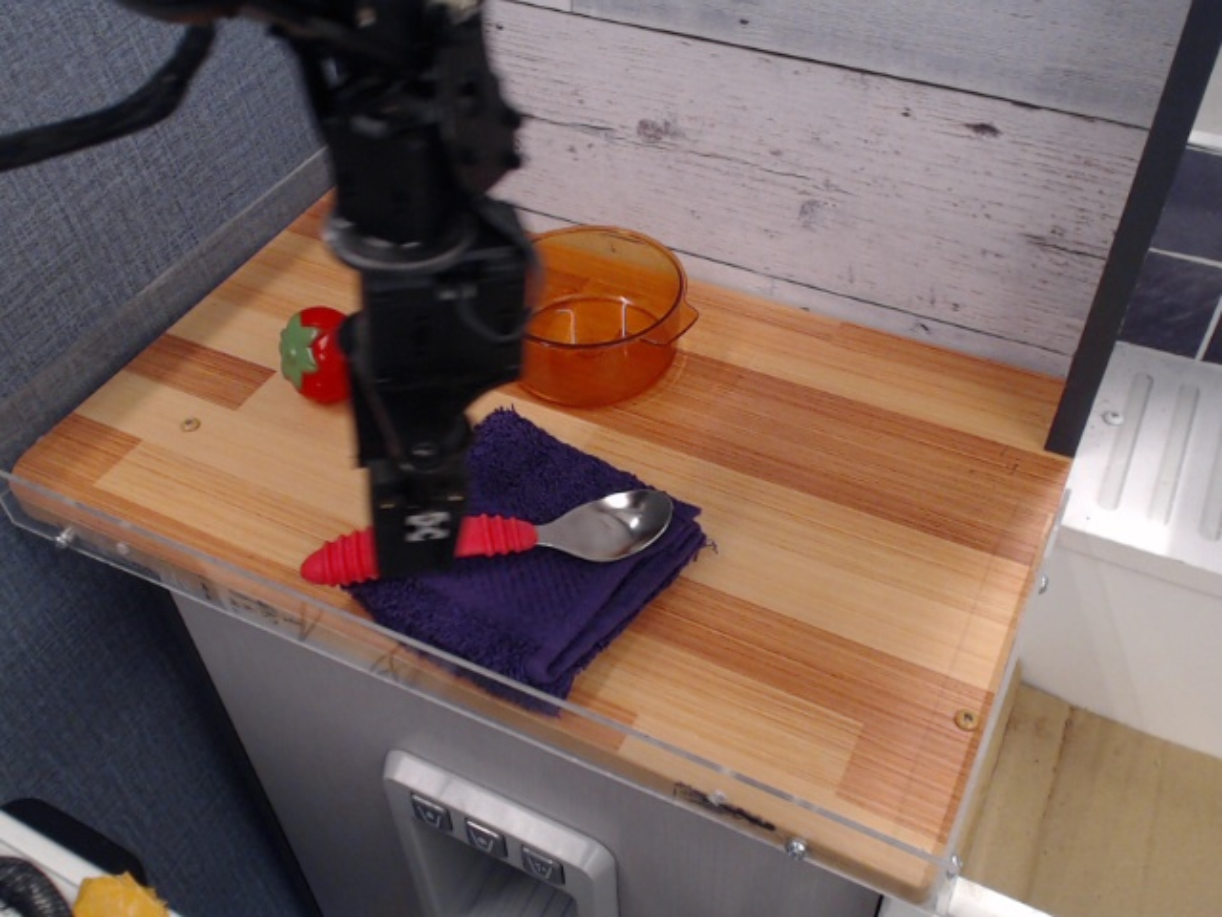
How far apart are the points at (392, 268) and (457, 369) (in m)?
0.044
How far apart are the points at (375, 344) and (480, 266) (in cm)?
3.8
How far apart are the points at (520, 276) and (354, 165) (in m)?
0.054
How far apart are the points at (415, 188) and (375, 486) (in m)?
0.085
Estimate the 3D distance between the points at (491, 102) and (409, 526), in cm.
12.2
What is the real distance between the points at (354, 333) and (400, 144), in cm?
10.2
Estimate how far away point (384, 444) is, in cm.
40.7
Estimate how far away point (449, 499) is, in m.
0.338
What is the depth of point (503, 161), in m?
0.319
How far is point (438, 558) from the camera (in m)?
0.366
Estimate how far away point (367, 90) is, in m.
0.303
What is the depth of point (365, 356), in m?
0.347
